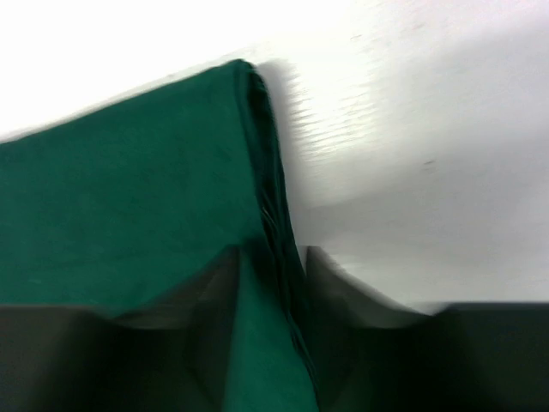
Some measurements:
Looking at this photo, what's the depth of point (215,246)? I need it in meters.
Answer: 0.17 m
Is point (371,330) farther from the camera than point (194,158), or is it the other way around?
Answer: point (194,158)
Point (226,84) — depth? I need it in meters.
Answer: 0.14 m
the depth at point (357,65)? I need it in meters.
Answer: 0.14 m
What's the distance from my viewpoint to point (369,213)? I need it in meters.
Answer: 0.16 m
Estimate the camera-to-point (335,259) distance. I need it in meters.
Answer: 0.17 m
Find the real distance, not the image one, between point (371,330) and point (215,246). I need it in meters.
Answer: 0.13 m
